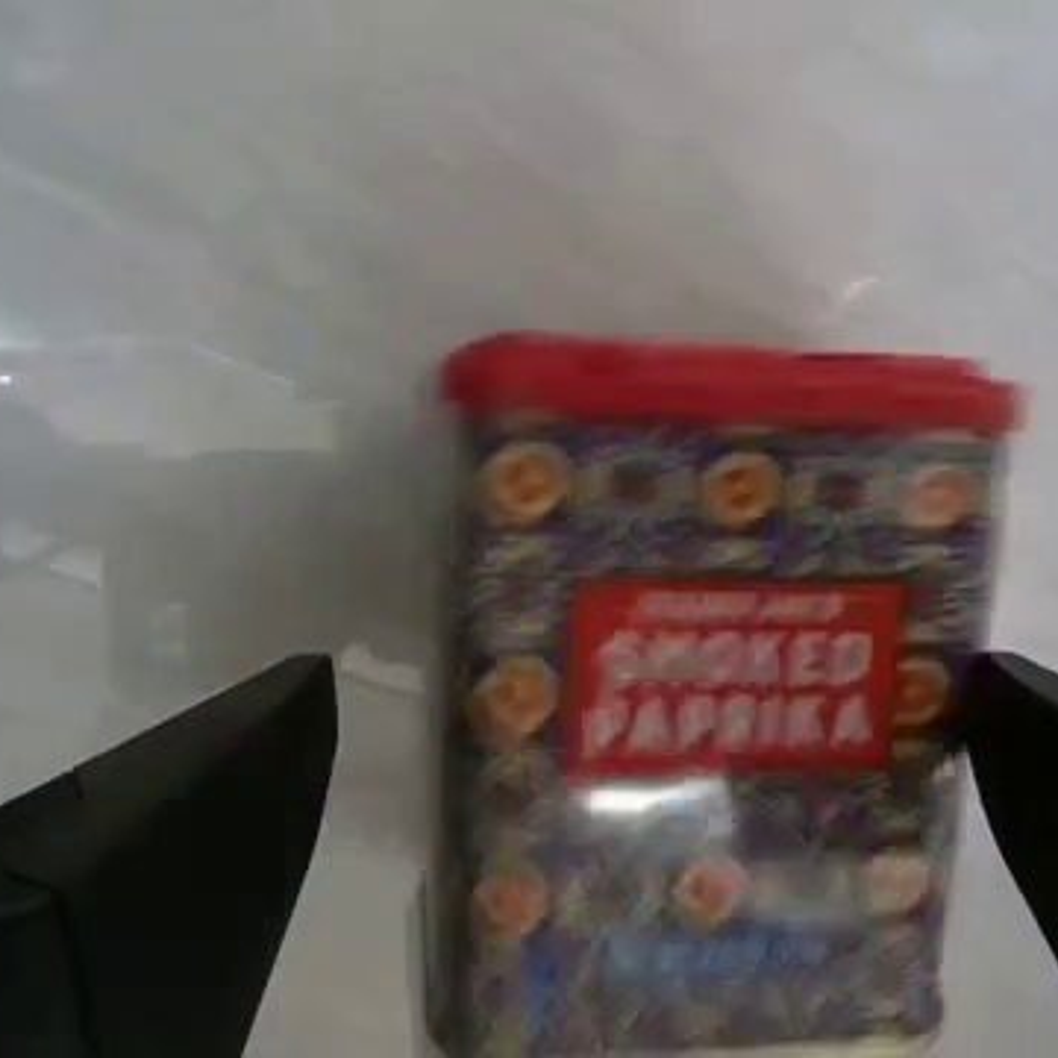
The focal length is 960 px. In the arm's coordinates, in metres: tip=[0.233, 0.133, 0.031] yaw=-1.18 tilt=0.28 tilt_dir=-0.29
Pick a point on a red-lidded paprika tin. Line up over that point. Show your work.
Red-lidded paprika tin: at (721, 504)
Spot straight below the gripper: (661, 703)
Error right in the picture ~ 0.003 m
Error up in the picture ~ 0.025 m
Picture right, in the arm's axes = (cos(yaw), sin(yaw)) = (cos(-1.18), sin(-1.18)) = (0.381, -0.925)
Picture up, in the arm's axes = (-sin(yaw), cos(yaw)) = (0.925, 0.381)
Move = error right * picture right + error up * picture up = 0.003 * (0.381, -0.925) + 0.025 * (0.925, 0.381) = (0.024, 0.007) m
Goal = tip + move = (0.233, 0.133) + (0.024, 0.007) = (0.257, 0.140) m
Distance to move = sqrt(0.024**2 + 0.007**2) = 0.025 m
Already lined up (within 0.02 m)? 0.025 >= 0.02, so no
